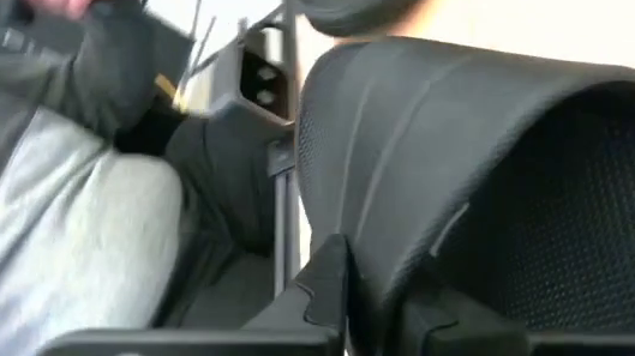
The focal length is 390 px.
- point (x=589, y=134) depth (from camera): 4.1 in
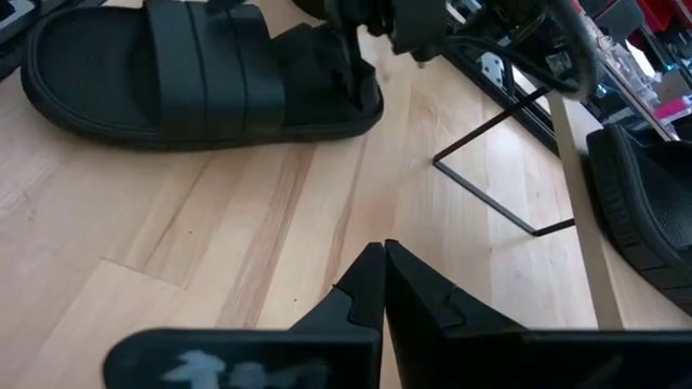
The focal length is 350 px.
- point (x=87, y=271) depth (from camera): 6.8 in
